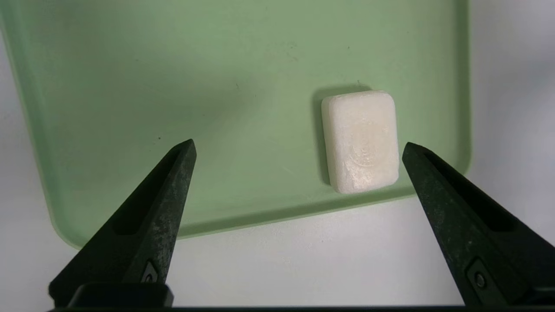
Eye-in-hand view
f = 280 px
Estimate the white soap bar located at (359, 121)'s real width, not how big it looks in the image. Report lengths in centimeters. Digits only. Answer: 6.2
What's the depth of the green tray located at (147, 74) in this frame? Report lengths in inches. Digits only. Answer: 8.9
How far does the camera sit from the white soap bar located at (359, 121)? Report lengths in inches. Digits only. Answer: 9.3
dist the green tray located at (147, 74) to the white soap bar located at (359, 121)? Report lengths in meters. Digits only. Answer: 0.179
